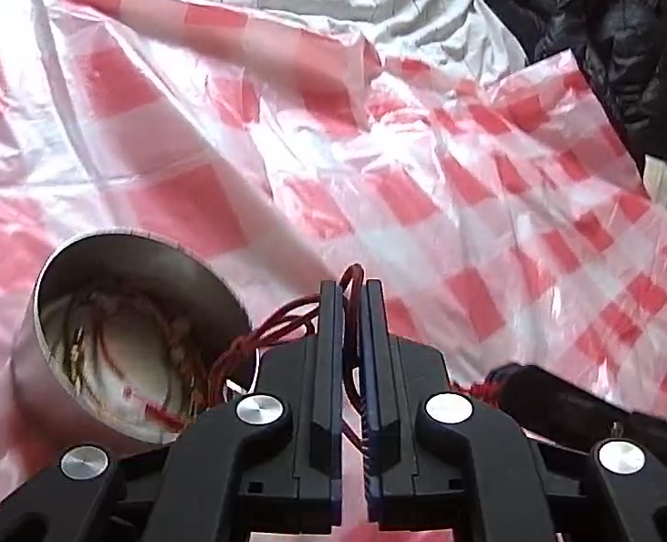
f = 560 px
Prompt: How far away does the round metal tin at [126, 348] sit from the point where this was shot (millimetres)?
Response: Roughly 247mm from the viewpoint.

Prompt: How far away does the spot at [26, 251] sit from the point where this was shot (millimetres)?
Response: Roughly 246mm from the viewpoint.

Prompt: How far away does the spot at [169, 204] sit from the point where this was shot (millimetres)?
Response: Roughly 319mm from the viewpoint.

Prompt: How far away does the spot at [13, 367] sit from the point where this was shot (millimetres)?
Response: Roughly 207mm from the viewpoint.

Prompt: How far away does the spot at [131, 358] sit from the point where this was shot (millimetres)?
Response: Roughly 246mm from the viewpoint.

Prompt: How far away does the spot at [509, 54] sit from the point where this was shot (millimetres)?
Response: Roughly 915mm from the viewpoint.

